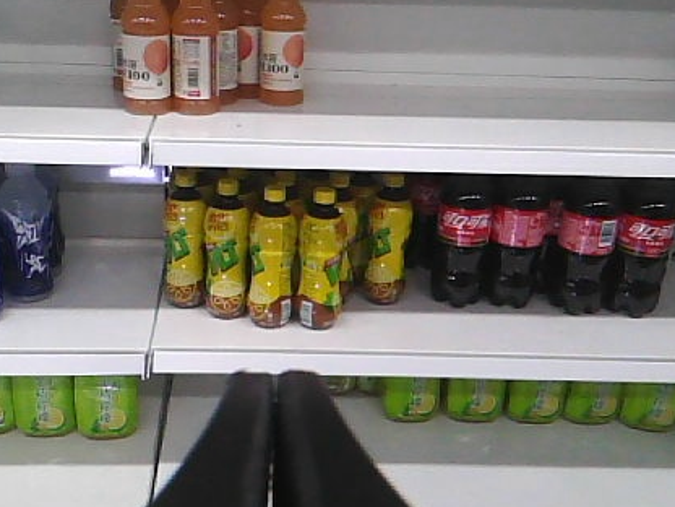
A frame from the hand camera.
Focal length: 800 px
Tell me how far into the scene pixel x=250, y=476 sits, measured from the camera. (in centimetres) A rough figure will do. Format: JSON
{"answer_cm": 9}

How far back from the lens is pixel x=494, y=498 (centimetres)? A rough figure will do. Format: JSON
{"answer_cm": 124}

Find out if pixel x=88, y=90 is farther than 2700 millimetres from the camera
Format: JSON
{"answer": false}

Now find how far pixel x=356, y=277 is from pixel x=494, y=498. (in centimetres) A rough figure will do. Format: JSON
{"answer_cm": 39}

